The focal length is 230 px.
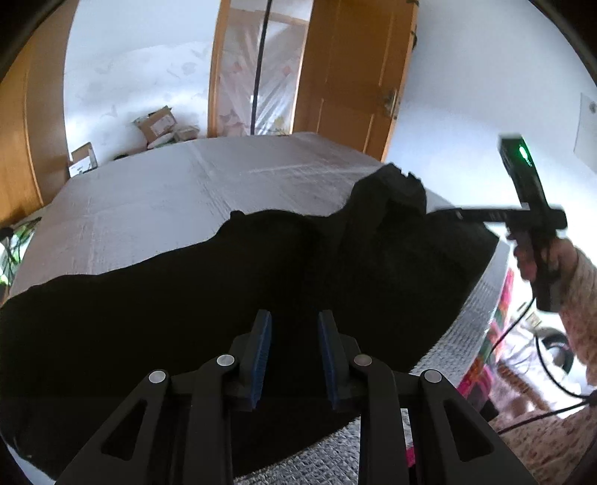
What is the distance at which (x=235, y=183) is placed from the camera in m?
0.357

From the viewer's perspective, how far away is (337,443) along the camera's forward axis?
0.353 feet

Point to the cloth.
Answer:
(396, 191)

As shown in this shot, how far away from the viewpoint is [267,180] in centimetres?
37.8

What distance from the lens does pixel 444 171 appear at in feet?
3.784

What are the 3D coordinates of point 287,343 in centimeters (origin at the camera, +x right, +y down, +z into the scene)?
(-0.7, 6.0, 15.1)

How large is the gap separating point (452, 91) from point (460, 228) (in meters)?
1.243

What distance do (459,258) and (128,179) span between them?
23.42 inches

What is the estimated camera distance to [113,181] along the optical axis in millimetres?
342

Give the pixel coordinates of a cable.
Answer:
(514,324)

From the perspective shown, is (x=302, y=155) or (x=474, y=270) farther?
(x=302, y=155)

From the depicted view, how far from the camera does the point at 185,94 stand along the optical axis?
3.423 feet

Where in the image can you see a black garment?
[224,282]

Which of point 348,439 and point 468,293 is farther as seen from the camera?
point 468,293

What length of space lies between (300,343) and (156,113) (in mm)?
1421

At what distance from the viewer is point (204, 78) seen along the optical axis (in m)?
1.036

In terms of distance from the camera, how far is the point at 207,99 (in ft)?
3.764

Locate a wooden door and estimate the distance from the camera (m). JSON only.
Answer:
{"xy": [350, 74], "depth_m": 1.159}

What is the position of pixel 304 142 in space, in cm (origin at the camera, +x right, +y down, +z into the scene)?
(2.3, -34.1, 63.3)

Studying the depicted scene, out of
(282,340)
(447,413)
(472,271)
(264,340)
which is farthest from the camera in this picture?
(472,271)

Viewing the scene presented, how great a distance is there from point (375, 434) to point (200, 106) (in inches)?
64.10
